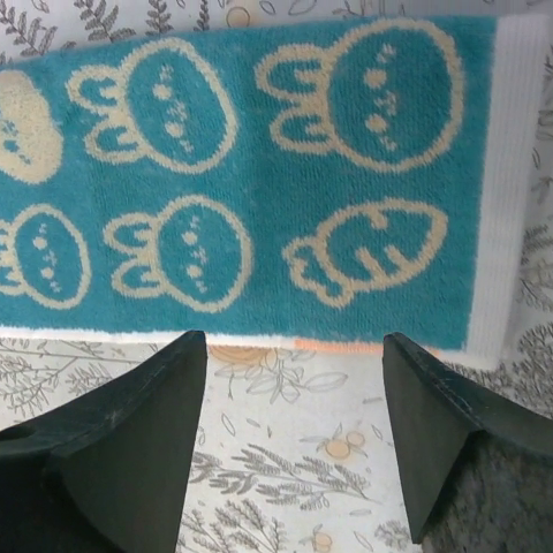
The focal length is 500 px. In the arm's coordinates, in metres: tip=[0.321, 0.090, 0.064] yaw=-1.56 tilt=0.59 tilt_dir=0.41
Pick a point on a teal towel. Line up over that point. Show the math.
Teal towel: pixel (228, 183)
Spot straight below the gripper: (330, 280)
Offset right in the picture ~ -0.042 m
Offset up in the picture ~ 0.037 m
Picture right, in the arm's axes = (cos(yaw), sin(yaw)) = (cos(-1.56), sin(-1.56)) = (0.011, -1.000)
Picture up, in the arm's axes = (-sin(yaw), cos(yaw)) = (1.000, 0.011)
Move = offset right * picture right + offset up * picture up = -0.042 * (0.011, -1.000) + 0.037 * (1.000, 0.011) = (0.037, 0.042) m
Goal = tip + move = (0.321, 0.090) + (0.037, 0.042) = (0.358, 0.132) m
Distance to move = sqrt(0.037**2 + 0.042**2) = 0.056 m
Lined up to begin with (within 0.02 m)? 0.056 >= 0.02, so no
